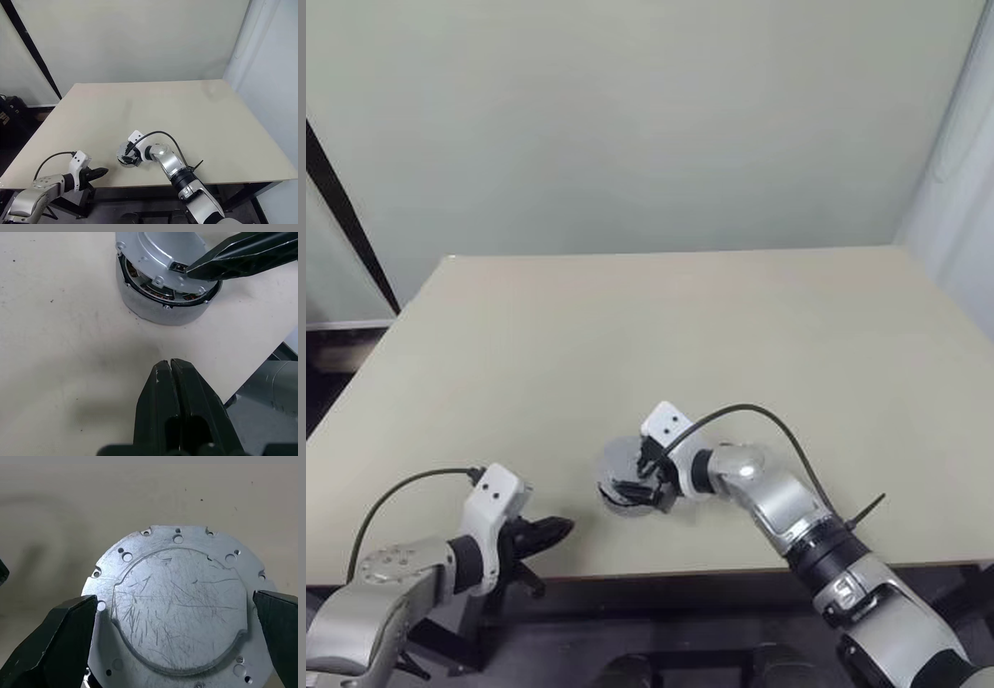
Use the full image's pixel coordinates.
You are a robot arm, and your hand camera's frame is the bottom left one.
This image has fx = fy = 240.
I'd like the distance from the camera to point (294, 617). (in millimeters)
I'd estimate 75 mm.

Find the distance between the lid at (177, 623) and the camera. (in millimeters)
94 mm from the camera.

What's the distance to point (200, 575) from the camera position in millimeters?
Around 101 mm.

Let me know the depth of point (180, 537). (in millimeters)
Roughly 110 mm.

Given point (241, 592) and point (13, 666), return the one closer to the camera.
Point (13, 666), I think.

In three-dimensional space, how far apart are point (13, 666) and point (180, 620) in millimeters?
I'd say 58 mm.

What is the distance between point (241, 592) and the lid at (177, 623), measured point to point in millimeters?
I get 30 mm.

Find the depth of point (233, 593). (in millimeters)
Looks like 98 mm.

